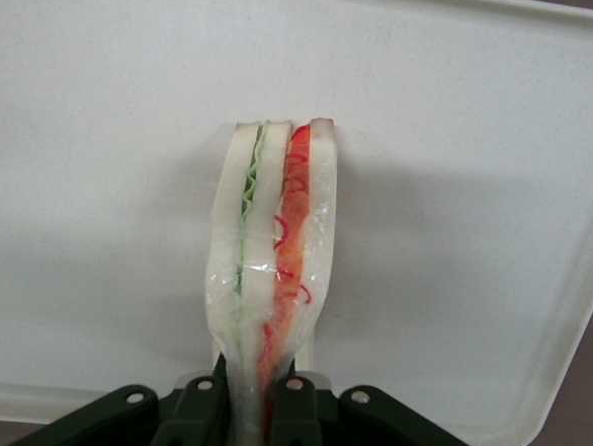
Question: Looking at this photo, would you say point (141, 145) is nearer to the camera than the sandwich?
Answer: No.

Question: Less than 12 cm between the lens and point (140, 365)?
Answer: No.

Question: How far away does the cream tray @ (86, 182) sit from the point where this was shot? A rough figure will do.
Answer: 20 cm.

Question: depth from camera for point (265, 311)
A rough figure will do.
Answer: 14 cm.

